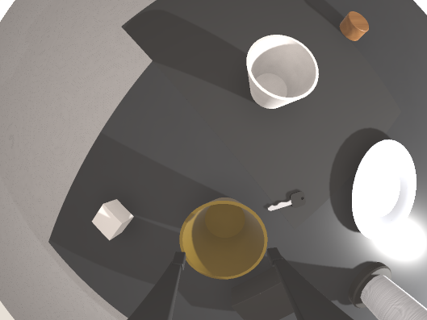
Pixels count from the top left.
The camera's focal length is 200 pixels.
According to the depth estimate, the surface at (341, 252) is 239 millimetres from the camera.
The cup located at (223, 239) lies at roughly 246 millimetres from the camera.
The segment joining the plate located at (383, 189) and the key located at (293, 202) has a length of 161 millimetres.
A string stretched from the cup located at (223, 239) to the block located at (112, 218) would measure 147 millimetres.
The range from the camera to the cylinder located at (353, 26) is 204 millimetres.
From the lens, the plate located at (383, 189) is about 230 millimetres away.
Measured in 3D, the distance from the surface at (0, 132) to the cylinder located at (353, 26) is 2739 millimetres.
